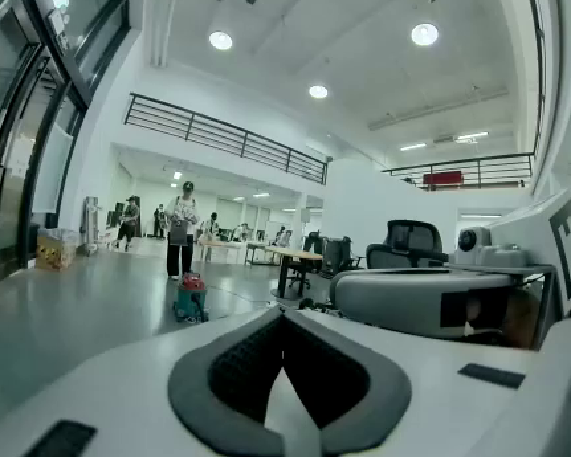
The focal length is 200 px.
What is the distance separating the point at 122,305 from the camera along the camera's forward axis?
1750mm

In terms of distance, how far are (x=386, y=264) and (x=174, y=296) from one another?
2.54 metres

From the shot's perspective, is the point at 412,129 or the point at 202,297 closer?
the point at 202,297

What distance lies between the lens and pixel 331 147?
301.37 inches

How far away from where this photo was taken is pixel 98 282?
6.700ft

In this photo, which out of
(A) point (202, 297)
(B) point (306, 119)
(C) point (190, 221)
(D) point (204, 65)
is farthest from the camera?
(B) point (306, 119)

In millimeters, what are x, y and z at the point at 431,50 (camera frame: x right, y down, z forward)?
(3725, -4350, 3269)

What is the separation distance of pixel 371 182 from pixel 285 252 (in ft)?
11.38

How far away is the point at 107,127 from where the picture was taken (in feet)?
9.51

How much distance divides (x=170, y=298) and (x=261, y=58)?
625.4 centimetres

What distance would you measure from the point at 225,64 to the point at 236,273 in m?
5.55

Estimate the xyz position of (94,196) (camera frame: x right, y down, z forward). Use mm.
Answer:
(-3961, -588, 3164)

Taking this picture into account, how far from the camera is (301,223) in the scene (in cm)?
611.3

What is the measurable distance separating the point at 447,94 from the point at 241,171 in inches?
272.05

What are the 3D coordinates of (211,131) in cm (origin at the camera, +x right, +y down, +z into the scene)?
(-191.9, -249.0, 464.1)

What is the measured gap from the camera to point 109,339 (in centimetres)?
117.4

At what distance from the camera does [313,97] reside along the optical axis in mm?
6115

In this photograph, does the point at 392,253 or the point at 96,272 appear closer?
the point at 392,253

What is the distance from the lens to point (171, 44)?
325.8 centimetres

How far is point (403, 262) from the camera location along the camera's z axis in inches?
37.47

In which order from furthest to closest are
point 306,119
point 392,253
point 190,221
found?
point 306,119 > point 190,221 > point 392,253

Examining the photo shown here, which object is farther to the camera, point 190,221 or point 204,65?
point 204,65

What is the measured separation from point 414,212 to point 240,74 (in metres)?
5.98
